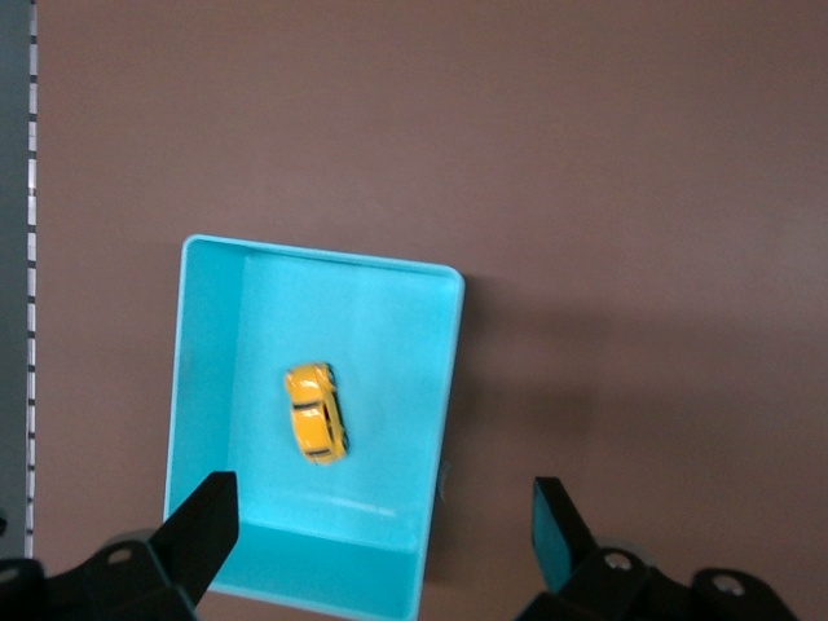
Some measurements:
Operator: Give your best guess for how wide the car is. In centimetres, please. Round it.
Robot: I'd put it at 5 cm.
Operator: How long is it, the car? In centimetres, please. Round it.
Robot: It comes to about 11 cm.
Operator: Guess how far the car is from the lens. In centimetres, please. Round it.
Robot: The car sits about 50 cm away.
